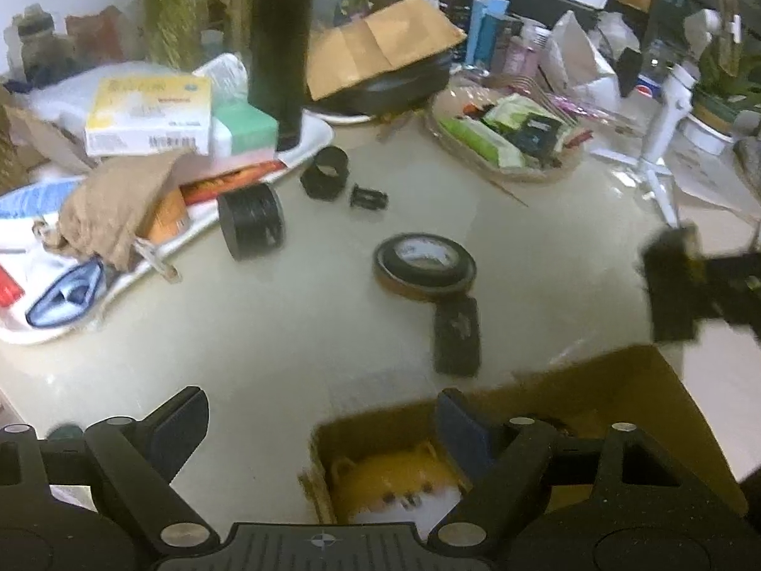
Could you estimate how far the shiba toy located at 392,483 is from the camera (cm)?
I'd say 21.6 centimetres.
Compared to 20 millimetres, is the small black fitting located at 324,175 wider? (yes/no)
Yes.
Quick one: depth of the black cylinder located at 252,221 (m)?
0.358 metres or so.
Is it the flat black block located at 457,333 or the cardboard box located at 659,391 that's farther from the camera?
The flat black block is more distant.
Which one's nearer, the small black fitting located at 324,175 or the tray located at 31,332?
The tray, by the look of it.
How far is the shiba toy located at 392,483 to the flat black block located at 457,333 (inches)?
About 5.9 inches, straight-line.
